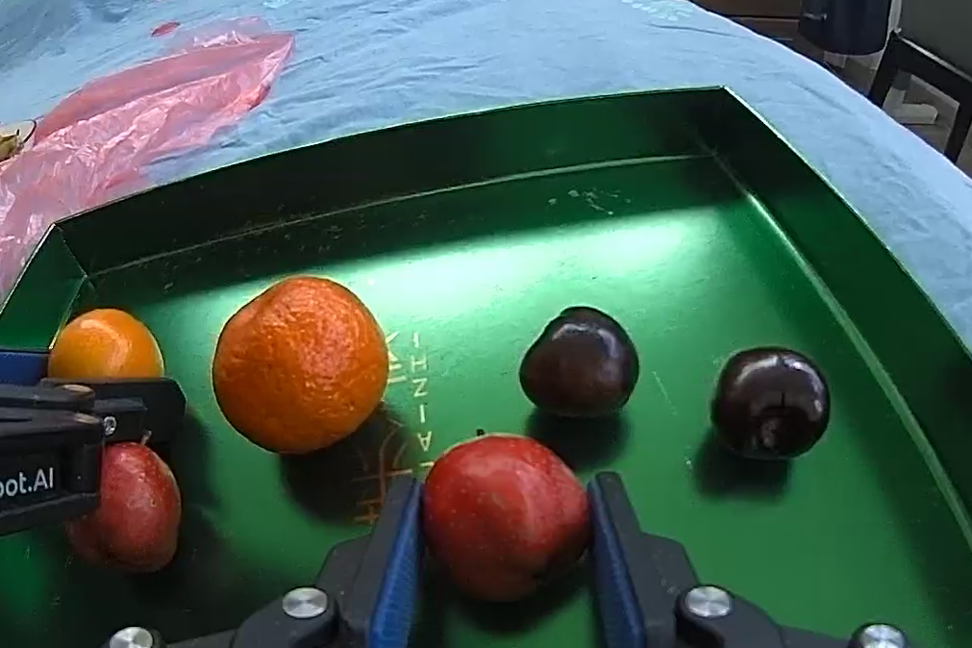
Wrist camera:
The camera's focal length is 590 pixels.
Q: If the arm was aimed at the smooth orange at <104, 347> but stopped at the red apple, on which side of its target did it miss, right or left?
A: right
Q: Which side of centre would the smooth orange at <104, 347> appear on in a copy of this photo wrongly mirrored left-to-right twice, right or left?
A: left
